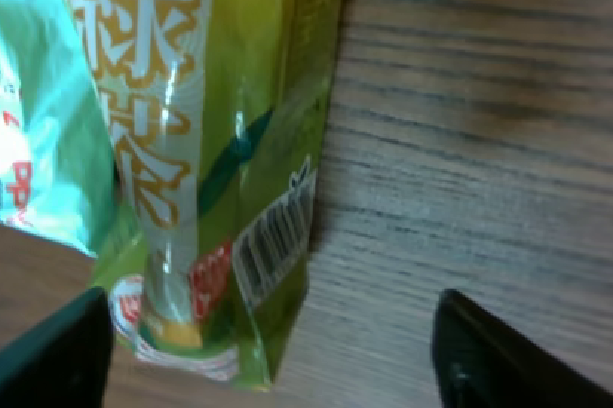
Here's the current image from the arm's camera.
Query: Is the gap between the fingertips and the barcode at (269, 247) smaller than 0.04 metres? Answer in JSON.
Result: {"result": true}
